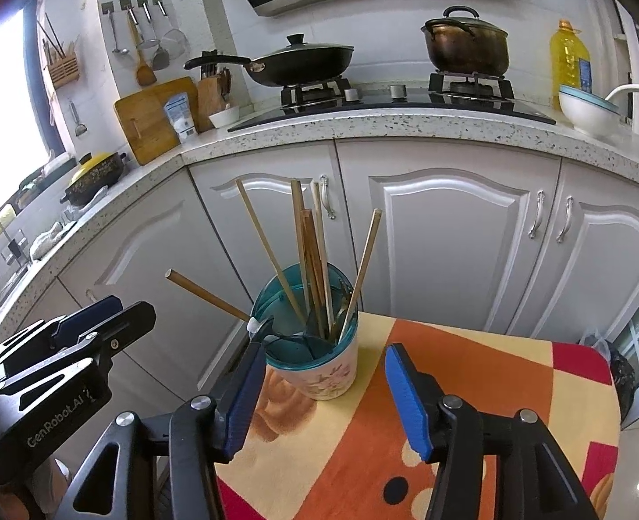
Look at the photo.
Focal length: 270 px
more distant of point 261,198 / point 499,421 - point 261,198
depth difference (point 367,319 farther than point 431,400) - 33.0 cm
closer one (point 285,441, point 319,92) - point 285,441
